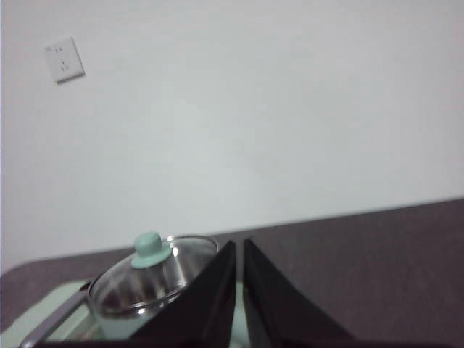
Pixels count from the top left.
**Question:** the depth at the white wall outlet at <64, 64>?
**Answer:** 81.3 cm

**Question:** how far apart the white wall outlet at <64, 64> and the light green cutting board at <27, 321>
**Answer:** 60.6 cm

